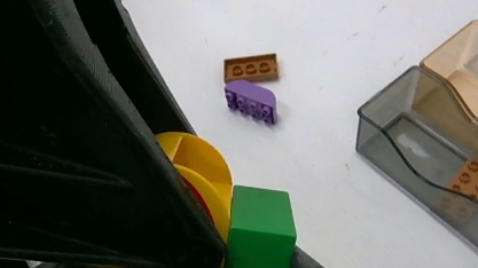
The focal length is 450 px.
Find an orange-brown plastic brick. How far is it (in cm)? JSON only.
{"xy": [256, 68], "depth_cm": 53.4}
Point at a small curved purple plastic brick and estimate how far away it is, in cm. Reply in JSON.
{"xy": [249, 97], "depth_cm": 48.7}
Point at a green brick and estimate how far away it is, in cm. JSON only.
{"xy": [261, 241], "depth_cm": 12.7}
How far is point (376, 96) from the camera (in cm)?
41.8
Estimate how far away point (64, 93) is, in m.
0.103
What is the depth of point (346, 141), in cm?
47.5
